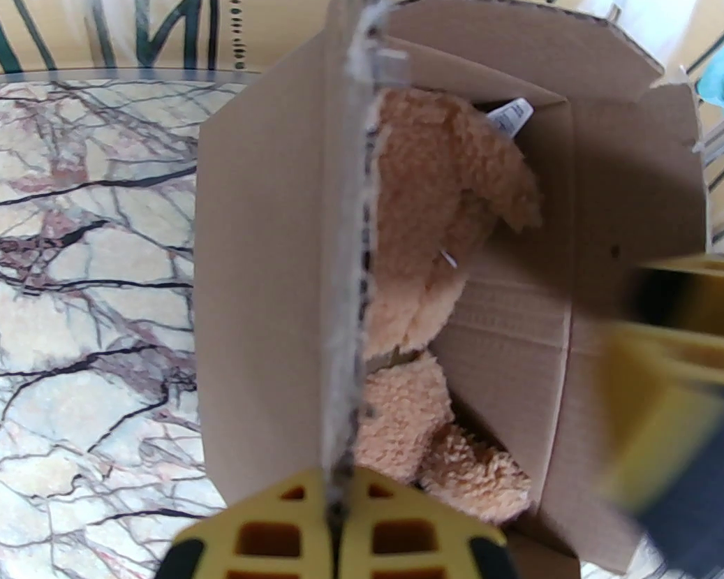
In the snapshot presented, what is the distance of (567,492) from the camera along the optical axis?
202mm

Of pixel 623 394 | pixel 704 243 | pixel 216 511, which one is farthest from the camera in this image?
pixel 216 511

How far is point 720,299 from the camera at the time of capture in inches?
3.96

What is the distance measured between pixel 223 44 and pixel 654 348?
498 millimetres

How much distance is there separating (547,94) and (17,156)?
18.65 inches

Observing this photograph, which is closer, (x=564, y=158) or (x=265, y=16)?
(x=564, y=158)

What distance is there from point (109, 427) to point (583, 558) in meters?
0.35

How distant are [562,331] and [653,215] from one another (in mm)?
70

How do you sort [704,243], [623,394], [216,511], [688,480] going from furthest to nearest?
[216,511] > [704,243] > [623,394] > [688,480]

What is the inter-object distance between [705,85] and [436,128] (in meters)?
0.65

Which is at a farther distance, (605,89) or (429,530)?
(605,89)

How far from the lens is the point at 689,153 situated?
0.468 ft

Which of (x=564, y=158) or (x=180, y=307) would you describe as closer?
(x=564, y=158)

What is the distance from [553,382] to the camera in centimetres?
20.9

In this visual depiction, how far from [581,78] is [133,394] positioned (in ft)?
1.23

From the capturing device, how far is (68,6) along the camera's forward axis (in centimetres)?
33.4

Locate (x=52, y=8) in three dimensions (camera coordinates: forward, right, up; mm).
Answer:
(327, -319, 286)

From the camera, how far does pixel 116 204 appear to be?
38.4cm

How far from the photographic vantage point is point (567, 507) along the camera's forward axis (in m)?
0.20

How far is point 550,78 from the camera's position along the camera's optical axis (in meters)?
0.16

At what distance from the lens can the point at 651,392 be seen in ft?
0.24

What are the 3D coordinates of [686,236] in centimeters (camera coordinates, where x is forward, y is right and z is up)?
(15.0, 13.1, 1.8)

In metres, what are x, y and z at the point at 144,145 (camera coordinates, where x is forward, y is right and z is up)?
(0.409, -0.214, 0.140)
